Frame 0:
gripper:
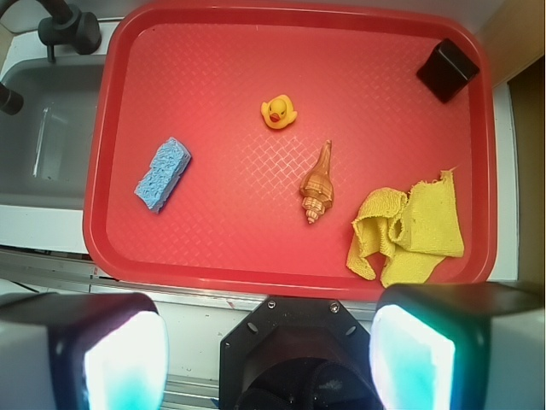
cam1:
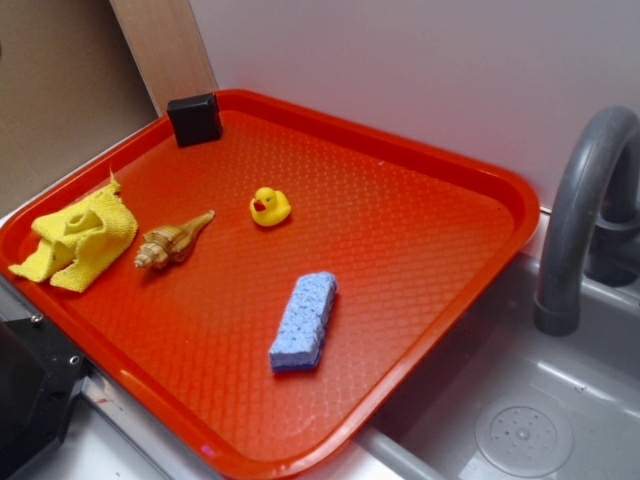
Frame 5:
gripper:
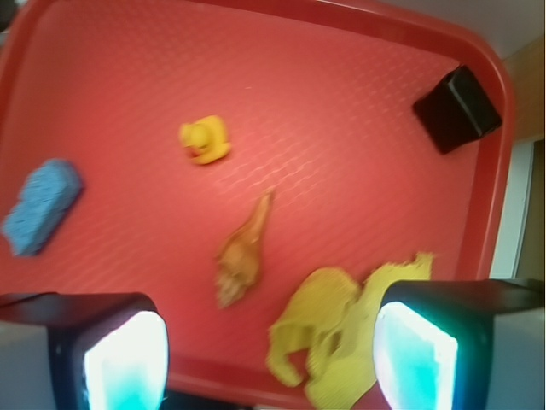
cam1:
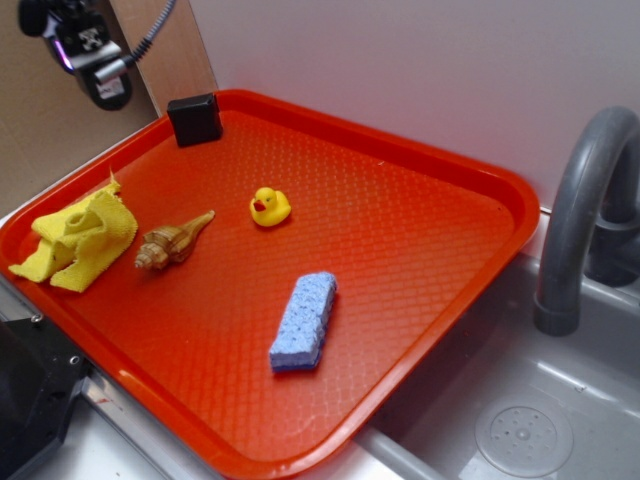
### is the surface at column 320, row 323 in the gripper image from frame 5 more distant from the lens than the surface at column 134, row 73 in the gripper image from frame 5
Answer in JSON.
{"estimate": false}

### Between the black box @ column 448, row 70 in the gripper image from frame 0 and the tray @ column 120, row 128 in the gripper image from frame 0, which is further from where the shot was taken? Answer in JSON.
{"estimate": "tray"}

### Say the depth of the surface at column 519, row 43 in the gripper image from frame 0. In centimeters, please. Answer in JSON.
{"estimate_cm": 22.9}

